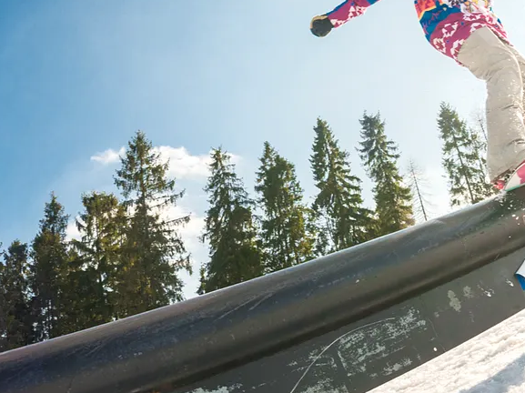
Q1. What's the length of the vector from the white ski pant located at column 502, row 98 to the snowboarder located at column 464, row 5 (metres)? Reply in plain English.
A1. It comes to 0.60 meters.

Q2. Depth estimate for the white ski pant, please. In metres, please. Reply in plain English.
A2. About 3.27 meters from the camera.

